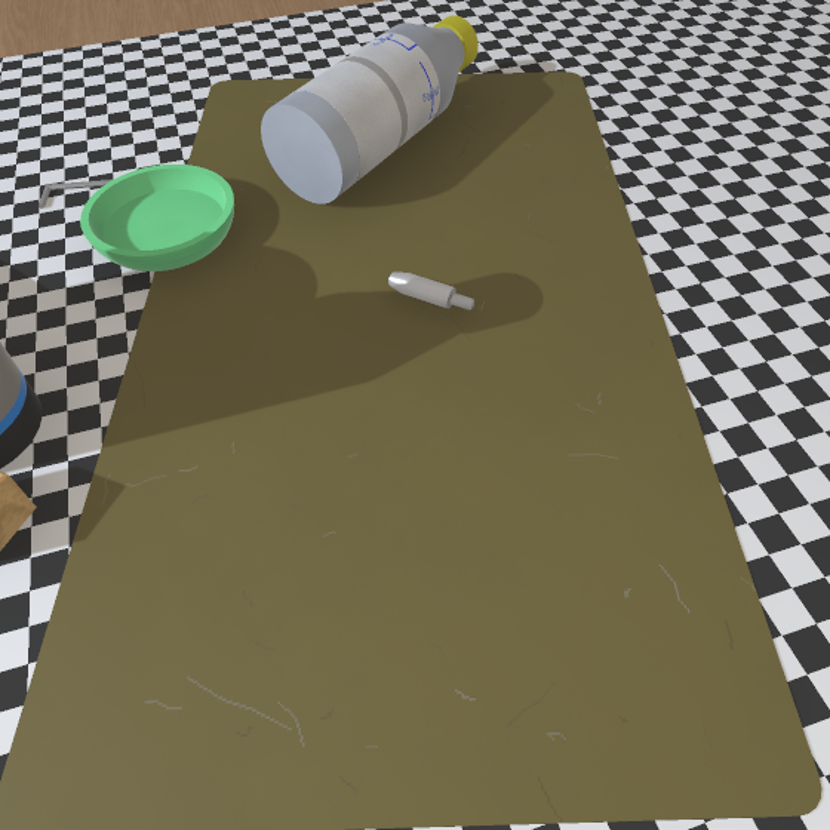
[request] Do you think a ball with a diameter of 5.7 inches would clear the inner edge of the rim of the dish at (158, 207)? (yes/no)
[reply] no
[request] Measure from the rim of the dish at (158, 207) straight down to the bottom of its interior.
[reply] ~0.4 inches
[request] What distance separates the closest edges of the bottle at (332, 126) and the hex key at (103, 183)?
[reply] ~3.1 inches
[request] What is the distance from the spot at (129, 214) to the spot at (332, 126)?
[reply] ~4.7 inches
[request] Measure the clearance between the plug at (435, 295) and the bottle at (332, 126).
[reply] ~2.4 inches
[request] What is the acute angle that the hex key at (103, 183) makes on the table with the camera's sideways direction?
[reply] ~6 deg
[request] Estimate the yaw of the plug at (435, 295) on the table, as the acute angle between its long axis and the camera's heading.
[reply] ~63 deg
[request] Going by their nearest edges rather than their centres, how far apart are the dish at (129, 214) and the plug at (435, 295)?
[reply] ~3.5 inches
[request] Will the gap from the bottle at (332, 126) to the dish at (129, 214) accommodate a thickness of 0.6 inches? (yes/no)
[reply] yes
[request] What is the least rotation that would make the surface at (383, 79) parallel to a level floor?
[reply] ~35 deg
